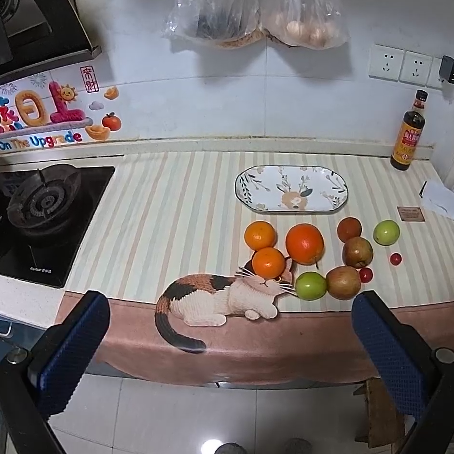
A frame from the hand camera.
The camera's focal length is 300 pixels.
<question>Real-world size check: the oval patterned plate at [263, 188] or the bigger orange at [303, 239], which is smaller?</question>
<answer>the bigger orange</answer>
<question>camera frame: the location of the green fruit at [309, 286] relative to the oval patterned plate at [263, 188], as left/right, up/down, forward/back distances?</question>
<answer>0.06 m right, 0.19 m down, 0.22 m back</answer>
